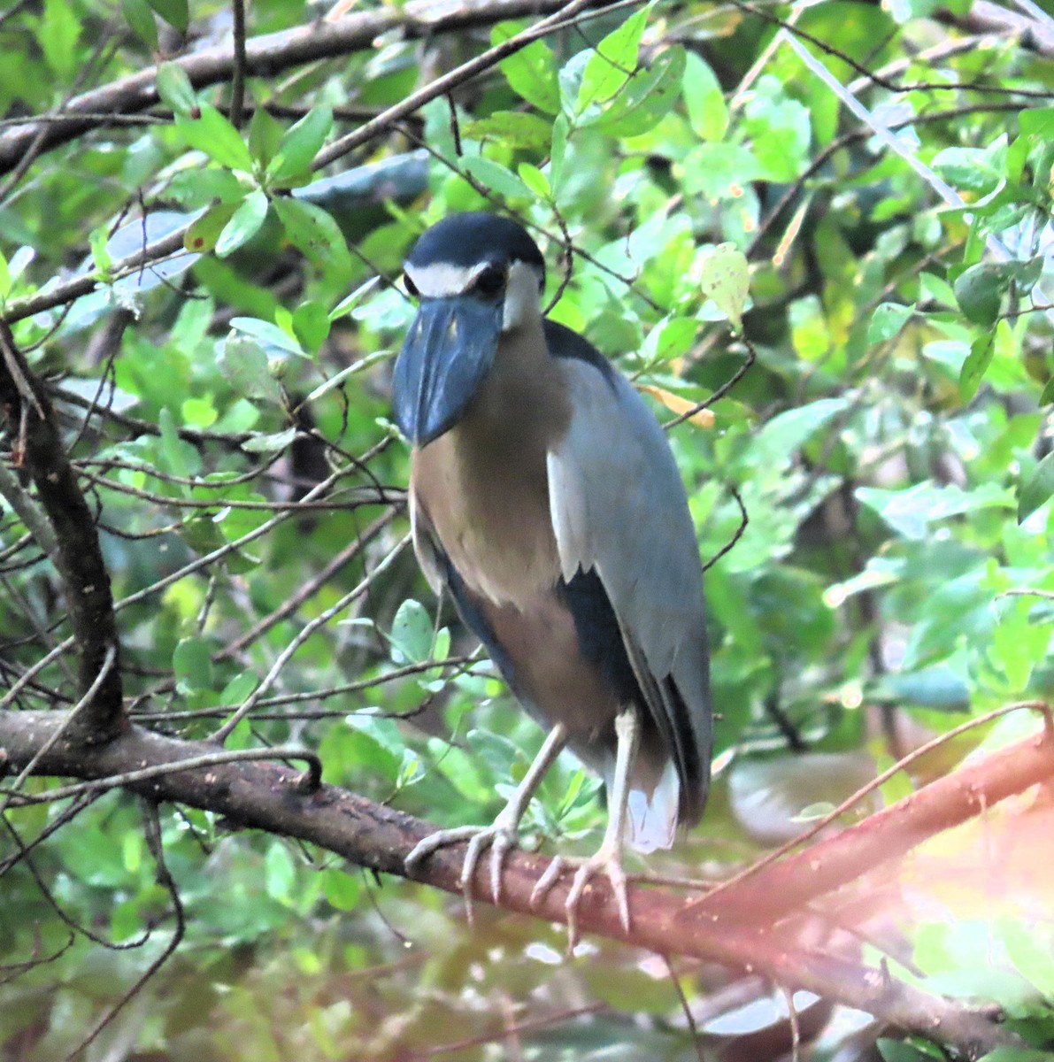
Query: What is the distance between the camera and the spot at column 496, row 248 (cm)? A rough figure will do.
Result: It's about 97 centimeters away.
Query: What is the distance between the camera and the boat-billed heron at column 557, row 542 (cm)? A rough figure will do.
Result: It's about 103 centimeters away.
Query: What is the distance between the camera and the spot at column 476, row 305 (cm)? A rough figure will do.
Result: It's about 96 centimeters away.
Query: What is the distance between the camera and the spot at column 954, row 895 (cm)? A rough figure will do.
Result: It's about 83 centimeters away.
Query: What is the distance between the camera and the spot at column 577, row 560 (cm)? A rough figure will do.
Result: It's about 102 centimeters away.
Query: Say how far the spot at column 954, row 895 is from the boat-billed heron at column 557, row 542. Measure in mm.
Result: ~301 millimeters
